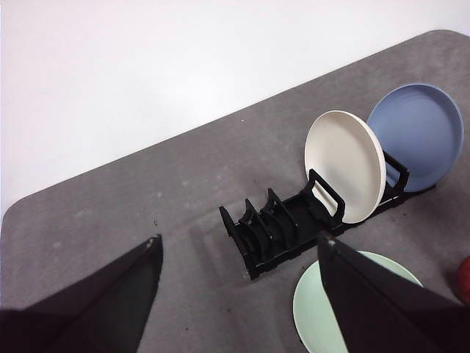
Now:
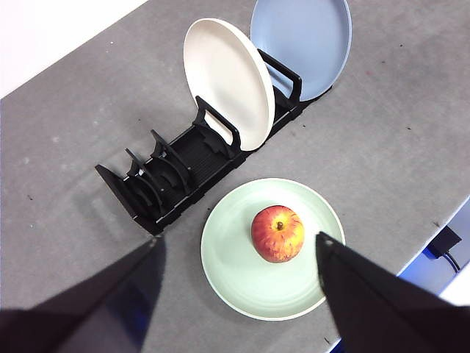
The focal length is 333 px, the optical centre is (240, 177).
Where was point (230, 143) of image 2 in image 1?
[332, 214]
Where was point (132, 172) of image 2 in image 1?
[244, 219]
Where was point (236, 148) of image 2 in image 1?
[338, 219]
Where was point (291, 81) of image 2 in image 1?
[398, 173]
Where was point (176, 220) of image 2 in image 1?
[272, 269]
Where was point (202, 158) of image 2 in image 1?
[304, 222]
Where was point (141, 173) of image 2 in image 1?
[250, 222]
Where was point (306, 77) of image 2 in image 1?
[413, 172]
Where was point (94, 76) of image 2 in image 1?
[224, 142]
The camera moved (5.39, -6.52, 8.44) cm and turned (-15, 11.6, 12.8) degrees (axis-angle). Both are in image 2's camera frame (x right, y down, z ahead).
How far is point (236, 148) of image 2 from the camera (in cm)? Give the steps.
Match in image 1: (338, 219)
Lens distortion: small
With the camera's turn undone = (338, 219) rotated by (15, -11.6, -12.8) degrees = (266, 117)
Disparity in y = 117 − 148 = -31 px
Pixels from centre = 117 − 177 = -60 px
Depth = (focal length × move down − pixels from centre × move ahead) / disparity = (333 × (-6.52) − (-60) × 8.44) / (-31) = (-2171.16 − (-506.4)) / (-31) = -1664.76 / (-31) = 53.7 cm
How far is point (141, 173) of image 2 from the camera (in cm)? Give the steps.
Match in image 1: (250, 222)
Lens distortion: small
With the camera's turn undone = (250, 222) rotated by (15, -11.6, -12.8) degrees = (182, 139)
Disparity in x = 182 − 141 = 41 px
Pixels from centre = 182 − 240 = -58 px
Depth = (focal length × move right − pixels from centre × move ahead) / disparity = (333 × 5.39 − (-58) × 8.44) / 41 = (1794.87 − (-489.52)) / 41 = 2284.39 / 41 = 55.7 cm
